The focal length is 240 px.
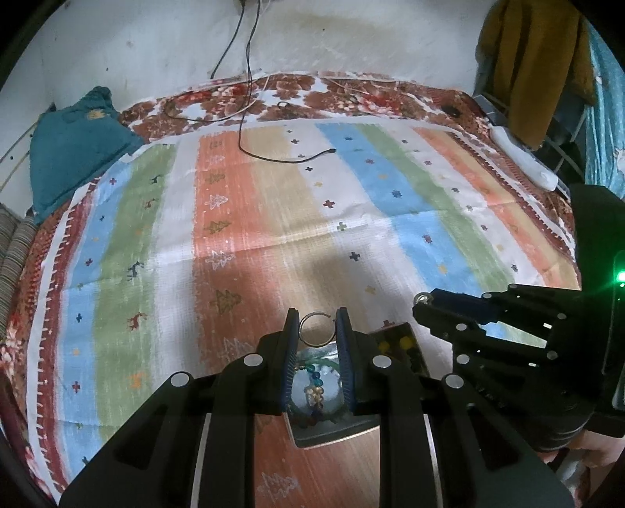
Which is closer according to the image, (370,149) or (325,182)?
(325,182)

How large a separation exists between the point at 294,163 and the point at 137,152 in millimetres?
447

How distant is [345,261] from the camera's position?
347mm

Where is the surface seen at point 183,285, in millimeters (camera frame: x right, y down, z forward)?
(-183, 38, 292)

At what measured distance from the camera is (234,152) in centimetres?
48.5

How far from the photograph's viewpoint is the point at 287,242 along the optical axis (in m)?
0.356

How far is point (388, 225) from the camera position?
15.40 inches

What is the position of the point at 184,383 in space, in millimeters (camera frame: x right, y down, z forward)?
(-43, 41, 62)

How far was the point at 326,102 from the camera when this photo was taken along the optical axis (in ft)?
2.302

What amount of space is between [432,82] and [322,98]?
0.677m

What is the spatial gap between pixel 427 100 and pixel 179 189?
103.4 cm

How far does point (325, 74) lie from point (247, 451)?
106.9cm

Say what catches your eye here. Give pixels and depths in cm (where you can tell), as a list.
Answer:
- thin silver ring (317,328)
- teal cushion (74,141)
- black cable (283,161)
- striped bedspread (274,219): 38.1 cm

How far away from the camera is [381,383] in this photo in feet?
0.231

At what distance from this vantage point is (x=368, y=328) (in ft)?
0.956

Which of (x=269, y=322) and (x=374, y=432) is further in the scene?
(x=269, y=322)

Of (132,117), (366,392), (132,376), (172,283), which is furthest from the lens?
(132,117)

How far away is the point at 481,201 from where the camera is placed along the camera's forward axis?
0.491 meters
